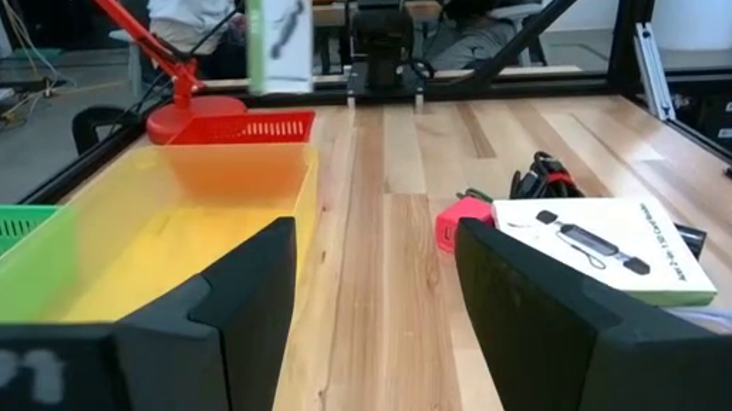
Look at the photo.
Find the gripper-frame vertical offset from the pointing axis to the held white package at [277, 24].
2.9 centimeters up

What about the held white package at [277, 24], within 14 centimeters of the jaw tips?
no

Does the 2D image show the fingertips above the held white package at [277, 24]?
no

